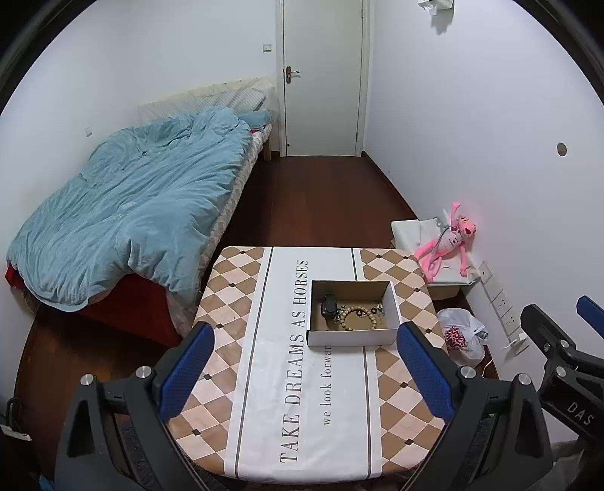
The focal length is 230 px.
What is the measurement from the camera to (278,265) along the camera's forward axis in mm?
610

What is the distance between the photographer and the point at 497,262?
2.332 feet

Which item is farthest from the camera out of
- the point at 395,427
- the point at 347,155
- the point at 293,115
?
the point at 347,155

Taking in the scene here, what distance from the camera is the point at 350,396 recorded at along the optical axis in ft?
1.20

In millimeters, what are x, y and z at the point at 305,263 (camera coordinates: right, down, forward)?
(8, 19, 615)

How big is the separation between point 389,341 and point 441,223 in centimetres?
89.8

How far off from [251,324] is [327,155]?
2408 mm

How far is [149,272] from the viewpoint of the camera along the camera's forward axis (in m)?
0.48

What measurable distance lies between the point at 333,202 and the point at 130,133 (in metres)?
1.93

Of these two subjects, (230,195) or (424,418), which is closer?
(424,418)

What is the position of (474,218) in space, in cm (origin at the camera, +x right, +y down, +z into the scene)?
(79.3, -17.4, 84.6)

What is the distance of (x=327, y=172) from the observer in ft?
7.00

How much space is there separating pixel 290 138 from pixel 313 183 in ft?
2.53

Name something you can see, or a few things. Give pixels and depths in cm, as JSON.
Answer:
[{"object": "worktop", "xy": [264, 397], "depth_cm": 36.5}]

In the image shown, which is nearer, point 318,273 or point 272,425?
point 272,425

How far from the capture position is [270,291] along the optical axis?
1.801ft

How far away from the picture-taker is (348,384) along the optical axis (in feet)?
1.26

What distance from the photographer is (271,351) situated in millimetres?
436
